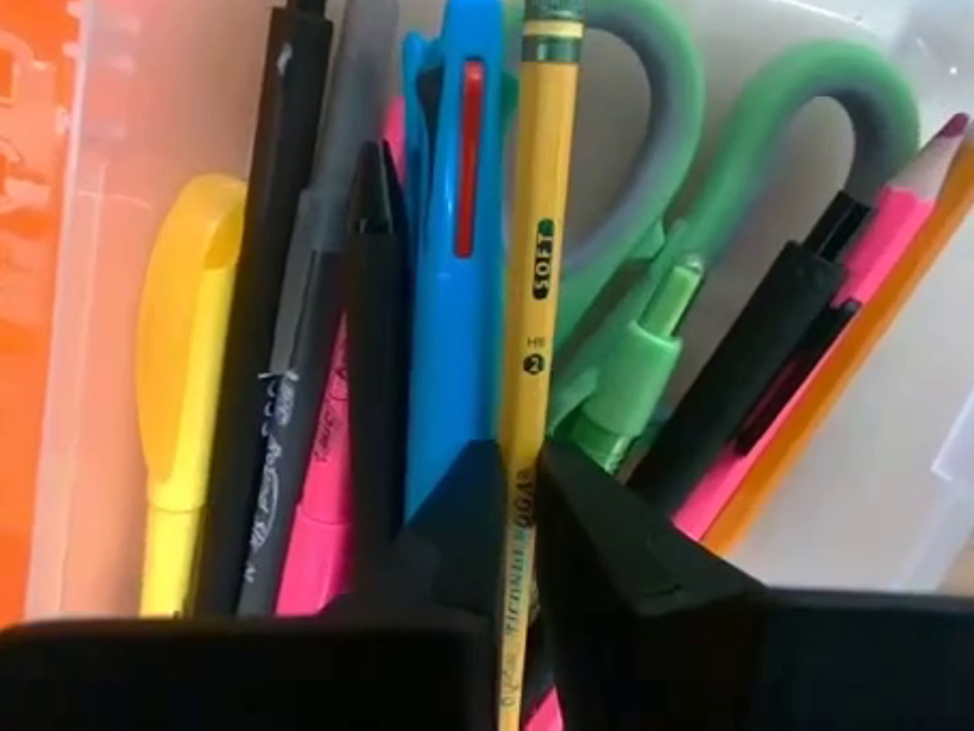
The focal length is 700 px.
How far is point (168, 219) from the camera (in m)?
0.117
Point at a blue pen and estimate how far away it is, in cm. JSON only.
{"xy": [449, 69], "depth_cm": 9.3}
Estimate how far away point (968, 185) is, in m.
0.099
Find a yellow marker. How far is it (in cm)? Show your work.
Location: (187, 288)
Edge pixels: (135, 388), (216, 399)
Apparent size = sqrt((216 - 135)^2 + (399 - 388)^2) = 82 px
Physical size ≈ 1.4 cm
Distance from the camera = focal length * physical size / apparent size = 700 * 1.4 / 82 = 12.0 cm
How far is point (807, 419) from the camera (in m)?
0.112
